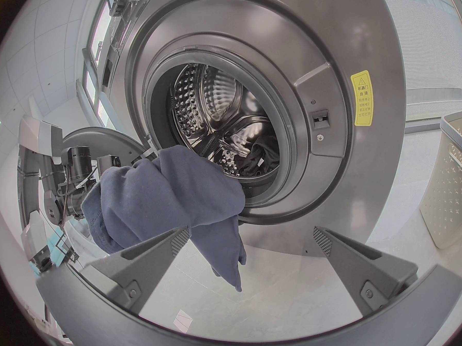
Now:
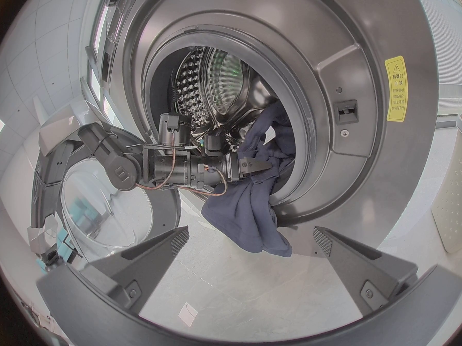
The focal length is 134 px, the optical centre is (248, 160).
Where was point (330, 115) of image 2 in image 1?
[307, 122]
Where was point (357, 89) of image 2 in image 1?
[329, 100]
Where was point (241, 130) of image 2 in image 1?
[234, 136]
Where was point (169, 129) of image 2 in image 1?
moved
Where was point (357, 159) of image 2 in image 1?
[333, 160]
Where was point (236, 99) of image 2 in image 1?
[229, 106]
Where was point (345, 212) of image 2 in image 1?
[328, 209]
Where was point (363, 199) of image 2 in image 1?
[342, 196]
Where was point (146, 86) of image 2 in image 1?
[147, 95]
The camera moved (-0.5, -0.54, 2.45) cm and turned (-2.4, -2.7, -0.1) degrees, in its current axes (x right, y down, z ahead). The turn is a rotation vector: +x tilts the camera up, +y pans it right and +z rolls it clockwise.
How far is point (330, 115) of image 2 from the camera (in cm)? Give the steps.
In image 1: (307, 122)
Lens distortion: too large to triangulate
Estimated depth ≈ 11.0 cm
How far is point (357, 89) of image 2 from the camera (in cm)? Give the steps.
In image 1: (329, 100)
Lens distortion: too large to triangulate
Estimated depth ≈ 8.3 cm
